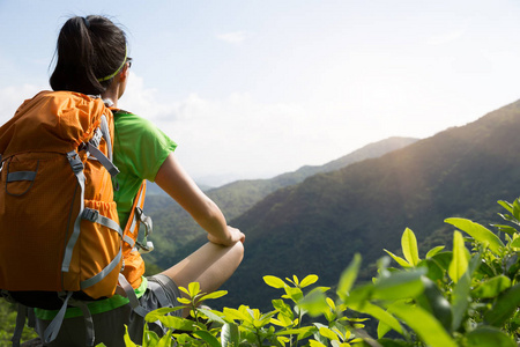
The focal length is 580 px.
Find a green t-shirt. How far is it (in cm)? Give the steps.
Position in the image: (132, 169)
Edges: (90, 310), (148, 120)
Span in the image = sqrt((148 - 90)^2 + (310 - 120)^2) = 199 px
True span: about 52.0 cm
Distance = focal length * true span / span in the image = 580 * 52.0 / 199 = 151.6 cm
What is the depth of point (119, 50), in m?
1.653
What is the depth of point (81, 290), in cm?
138.6
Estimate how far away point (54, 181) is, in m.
1.380
